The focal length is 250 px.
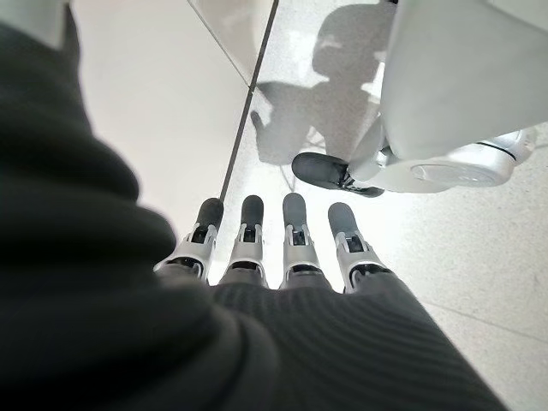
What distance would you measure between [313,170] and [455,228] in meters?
0.287

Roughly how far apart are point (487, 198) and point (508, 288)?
0.174 metres

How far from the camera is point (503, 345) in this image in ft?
1.524

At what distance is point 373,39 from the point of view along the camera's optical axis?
488 millimetres

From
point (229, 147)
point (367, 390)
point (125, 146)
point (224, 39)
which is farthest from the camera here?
point (229, 147)

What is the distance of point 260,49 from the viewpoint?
0.453m

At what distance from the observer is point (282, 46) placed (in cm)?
51.5

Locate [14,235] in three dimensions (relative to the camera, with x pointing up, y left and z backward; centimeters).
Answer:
(-0.5, 4.2, -4.5)

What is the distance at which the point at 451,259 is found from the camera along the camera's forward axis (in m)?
0.476

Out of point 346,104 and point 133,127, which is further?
point 346,104

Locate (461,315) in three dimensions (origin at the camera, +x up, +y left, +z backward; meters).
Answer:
(-0.210, -0.399, -0.477)

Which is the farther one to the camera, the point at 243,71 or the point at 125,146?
the point at 243,71

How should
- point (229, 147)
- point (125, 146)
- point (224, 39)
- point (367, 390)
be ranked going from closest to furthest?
1. point (367, 390)
2. point (125, 146)
3. point (224, 39)
4. point (229, 147)

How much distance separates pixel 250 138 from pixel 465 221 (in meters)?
0.441

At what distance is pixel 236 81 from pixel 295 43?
206 millimetres

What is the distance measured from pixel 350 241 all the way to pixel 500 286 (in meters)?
0.572

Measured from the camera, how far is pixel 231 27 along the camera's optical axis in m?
0.334

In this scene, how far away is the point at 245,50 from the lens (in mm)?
394

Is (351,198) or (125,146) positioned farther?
(351,198)

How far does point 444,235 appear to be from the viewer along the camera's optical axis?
1.563 feet

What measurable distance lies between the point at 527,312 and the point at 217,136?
2.126 ft

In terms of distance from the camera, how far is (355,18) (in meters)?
0.492

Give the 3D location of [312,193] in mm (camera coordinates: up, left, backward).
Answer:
(26, -127, -523)
